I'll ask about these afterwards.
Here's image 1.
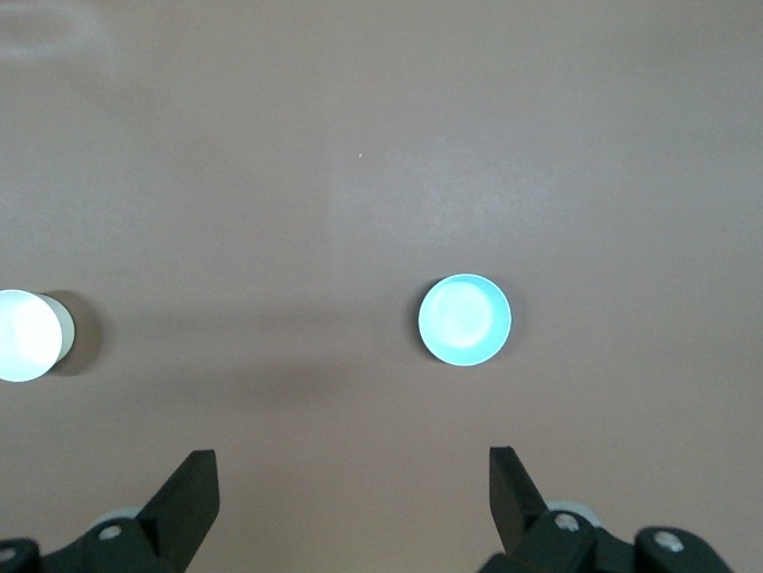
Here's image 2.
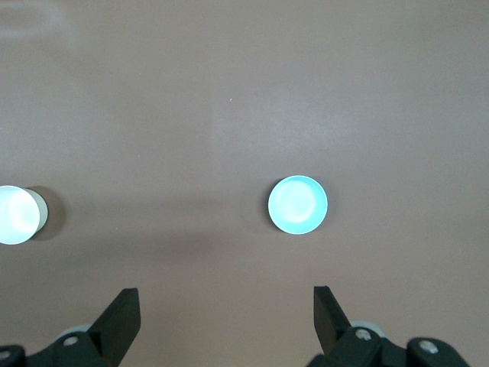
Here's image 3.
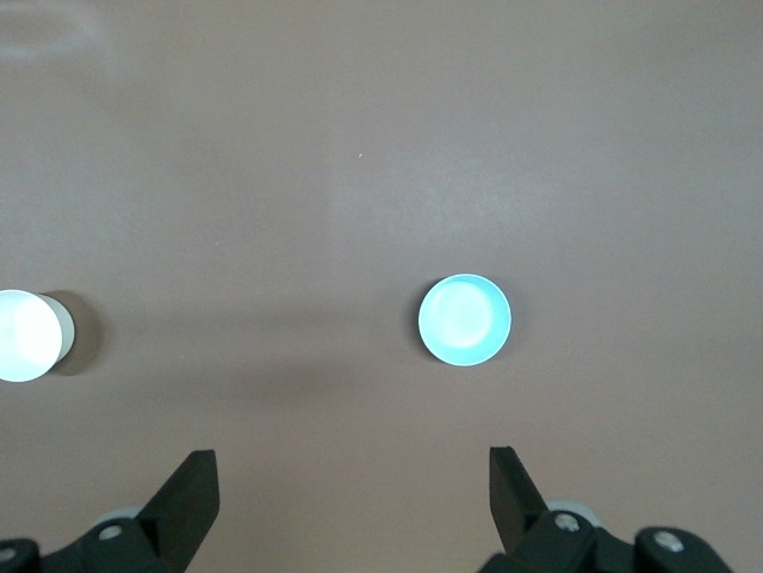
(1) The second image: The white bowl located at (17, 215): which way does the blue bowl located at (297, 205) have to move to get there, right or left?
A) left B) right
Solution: A
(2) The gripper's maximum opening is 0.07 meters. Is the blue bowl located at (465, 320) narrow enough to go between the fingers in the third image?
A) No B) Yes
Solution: A
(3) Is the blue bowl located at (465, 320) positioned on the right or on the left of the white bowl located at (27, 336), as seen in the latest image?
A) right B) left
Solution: A
